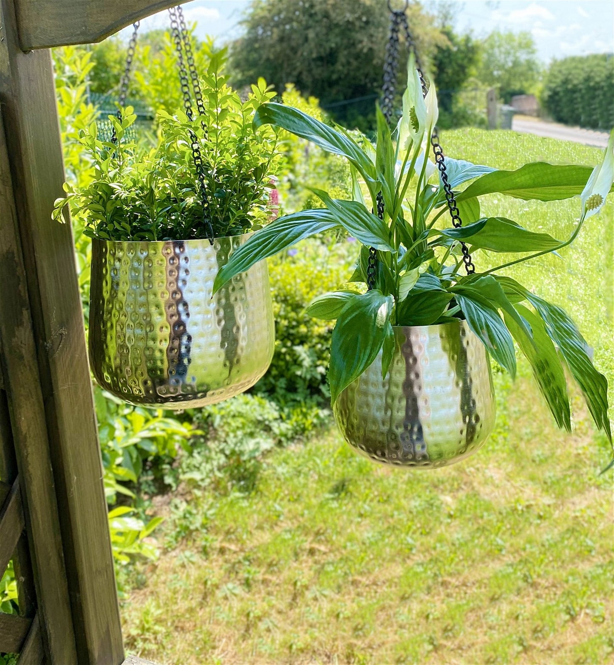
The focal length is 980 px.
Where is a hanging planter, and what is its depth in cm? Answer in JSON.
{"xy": [180, 246], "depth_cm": 105.7}
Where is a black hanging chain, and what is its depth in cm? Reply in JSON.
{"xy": [188, 108], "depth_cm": 111.1}
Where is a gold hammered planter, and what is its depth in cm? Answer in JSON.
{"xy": [177, 322], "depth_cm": 106.3}
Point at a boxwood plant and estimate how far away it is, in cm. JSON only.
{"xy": [171, 171], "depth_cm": 111.8}
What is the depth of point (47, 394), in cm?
121.1
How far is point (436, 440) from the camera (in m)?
1.02
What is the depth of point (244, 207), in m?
1.13
